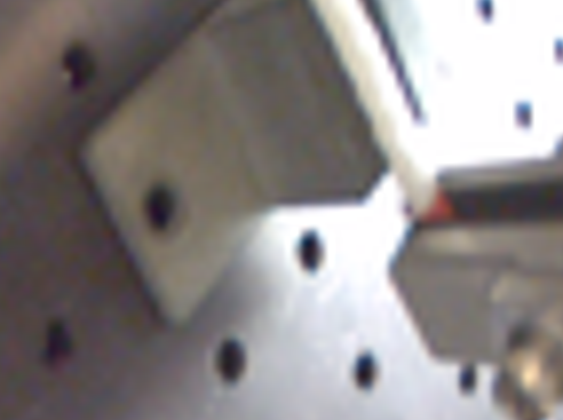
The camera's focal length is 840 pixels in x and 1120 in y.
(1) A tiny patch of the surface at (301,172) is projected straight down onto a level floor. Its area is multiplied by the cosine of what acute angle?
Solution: about 90°
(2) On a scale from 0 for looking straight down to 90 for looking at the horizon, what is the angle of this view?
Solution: about 38°
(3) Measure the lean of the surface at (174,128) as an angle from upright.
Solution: about 88°
